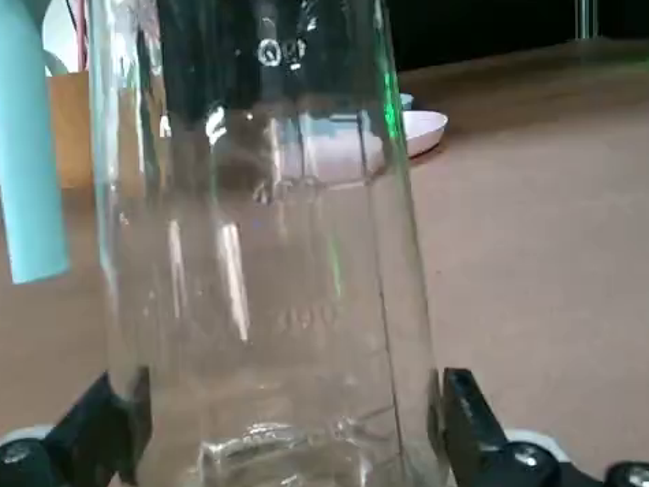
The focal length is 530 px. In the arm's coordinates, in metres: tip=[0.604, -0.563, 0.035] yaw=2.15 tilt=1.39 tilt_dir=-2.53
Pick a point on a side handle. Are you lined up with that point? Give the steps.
Side handle: pixel (19, 100)
Going straight down, the gripper lands at: (292, 376)
Error right in the image ≈ -0.065 m
Error up in the image ≈ 0.022 m
Image right, in the arm's axes = (cos(yaw), sin(yaw)) = (cos(2.15), sin(2.15)) = (-0.547, 0.837)
Image up, in the arm's axes = (-sin(yaw), cos(yaw)) = (-0.837, -0.547)
Move = error right × image right + error up × image up = -0.065 × (-0.547, 0.837) + 0.022 × (-0.837, -0.547) = (0.017, -0.066) m
New position = tip + move = (0.604, -0.563) + (0.017, -0.066) = (0.621, -0.629) m
Distance to move = √(0.017² + (-0.066)²) = 0.068 m
Lined up (within 0.02 m)? 0.068 ≥ 0.02, so no
